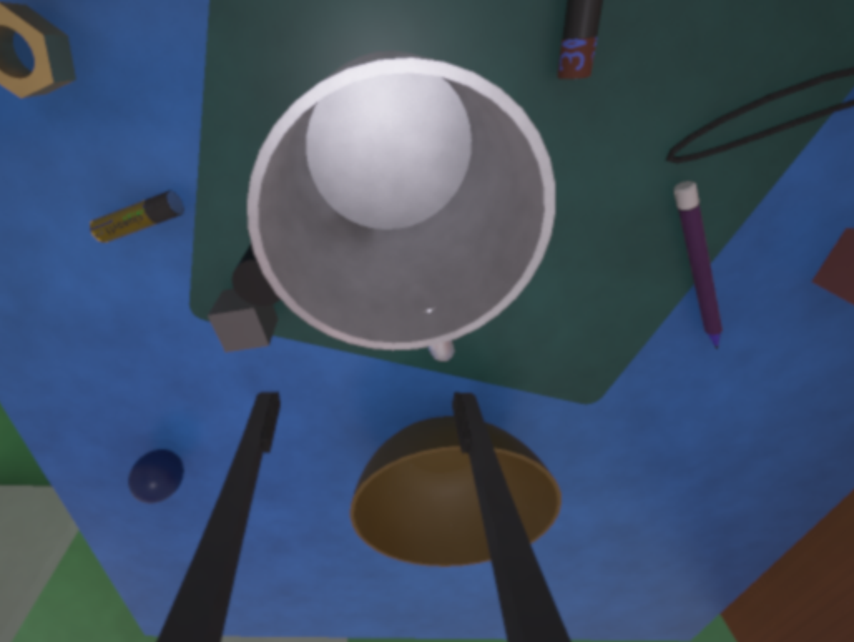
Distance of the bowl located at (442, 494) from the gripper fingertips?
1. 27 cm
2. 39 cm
1. 27 cm

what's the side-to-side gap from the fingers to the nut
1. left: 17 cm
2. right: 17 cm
1. left: 17 cm

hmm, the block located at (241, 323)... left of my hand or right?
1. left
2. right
1. left

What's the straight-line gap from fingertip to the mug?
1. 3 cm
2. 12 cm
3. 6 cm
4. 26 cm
2. 12 cm

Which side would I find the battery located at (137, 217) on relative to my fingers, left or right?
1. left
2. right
1. left

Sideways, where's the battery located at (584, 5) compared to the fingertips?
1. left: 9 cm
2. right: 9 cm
2. right: 9 cm

